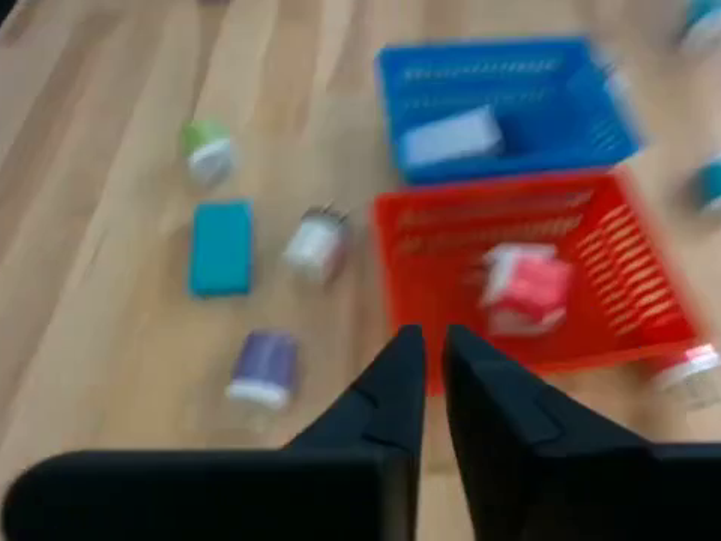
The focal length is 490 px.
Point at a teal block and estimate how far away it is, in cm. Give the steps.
Location: (223, 239)
Edges: (193, 248), (253, 248)
Apparent size = 253 − 193 = 60 px
Actual size ≈ 3.6 cm
Distance from the camera = focal length × actual size / apparent size = 490 × 3.6 / 60 = 29.4 cm
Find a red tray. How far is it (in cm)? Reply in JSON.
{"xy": [570, 211], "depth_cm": 30.9}
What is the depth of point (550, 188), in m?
0.291
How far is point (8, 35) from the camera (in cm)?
41.1
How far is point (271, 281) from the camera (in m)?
0.308
